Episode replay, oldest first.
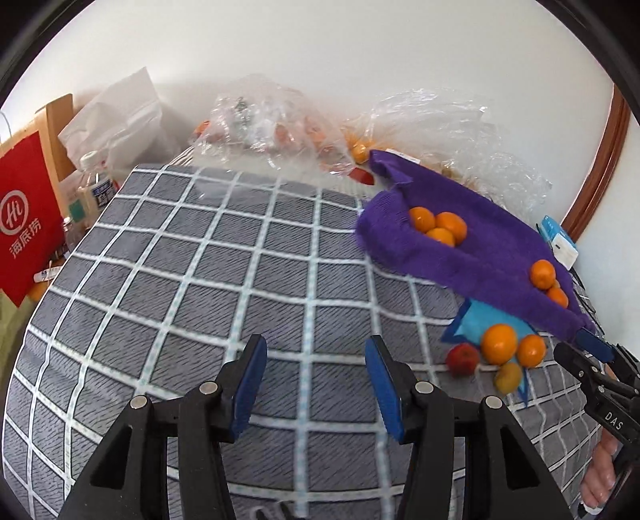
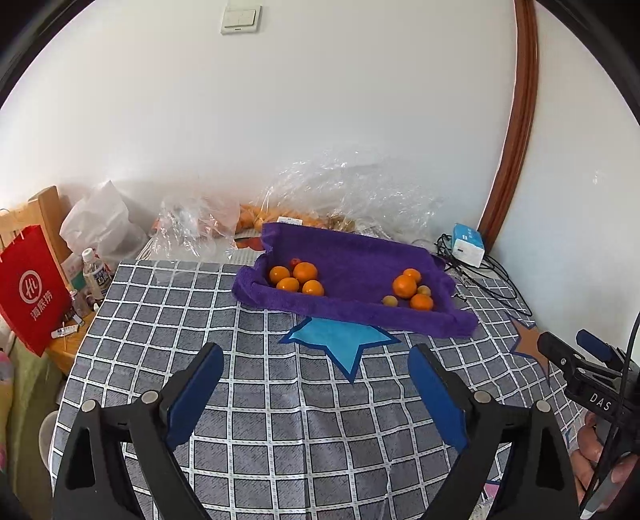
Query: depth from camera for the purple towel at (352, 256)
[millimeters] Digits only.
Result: 498
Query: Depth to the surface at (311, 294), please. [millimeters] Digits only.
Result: 368
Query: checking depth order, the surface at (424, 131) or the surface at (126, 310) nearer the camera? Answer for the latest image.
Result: surface at (126, 310)
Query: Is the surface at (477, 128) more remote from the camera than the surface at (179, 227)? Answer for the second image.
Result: yes
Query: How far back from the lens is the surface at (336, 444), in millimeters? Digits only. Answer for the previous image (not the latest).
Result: 102
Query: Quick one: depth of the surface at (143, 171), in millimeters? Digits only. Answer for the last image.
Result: 493
